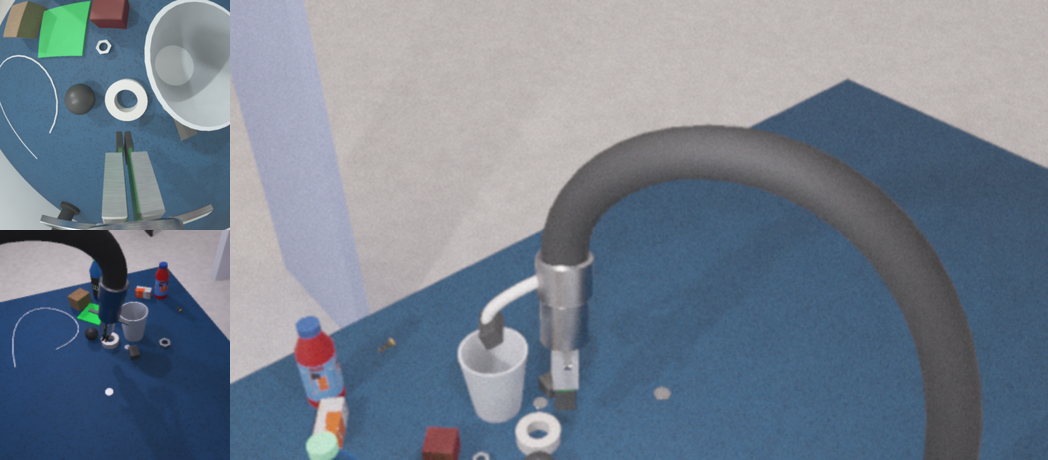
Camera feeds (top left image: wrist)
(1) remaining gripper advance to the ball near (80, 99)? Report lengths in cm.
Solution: Around 2.8 centimetres.
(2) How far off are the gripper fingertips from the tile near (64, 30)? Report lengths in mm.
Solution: Around 189 millimetres.
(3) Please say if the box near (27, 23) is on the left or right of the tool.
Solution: Left.
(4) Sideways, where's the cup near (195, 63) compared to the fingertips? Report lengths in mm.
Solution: 99 millimetres to the right.
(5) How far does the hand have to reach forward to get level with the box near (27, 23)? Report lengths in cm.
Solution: Around 6.2 centimetres.
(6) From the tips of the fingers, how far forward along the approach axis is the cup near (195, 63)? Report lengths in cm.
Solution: Around 3.0 centimetres.
